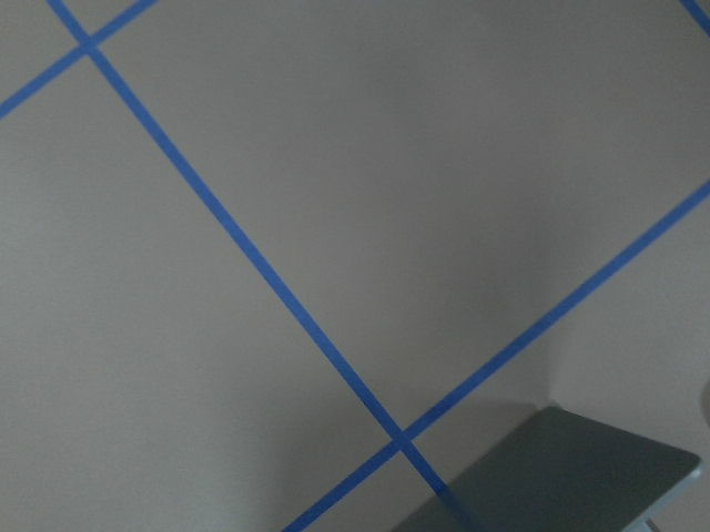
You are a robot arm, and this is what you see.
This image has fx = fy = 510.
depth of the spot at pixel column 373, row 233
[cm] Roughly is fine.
Around 40 cm

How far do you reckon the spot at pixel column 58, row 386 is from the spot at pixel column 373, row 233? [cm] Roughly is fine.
Around 27 cm

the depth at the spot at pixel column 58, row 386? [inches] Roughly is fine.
Around 15 in

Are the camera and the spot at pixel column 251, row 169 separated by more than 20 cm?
Yes

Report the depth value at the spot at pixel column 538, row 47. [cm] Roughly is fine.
Around 41 cm

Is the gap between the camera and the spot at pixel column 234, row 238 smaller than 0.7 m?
Yes

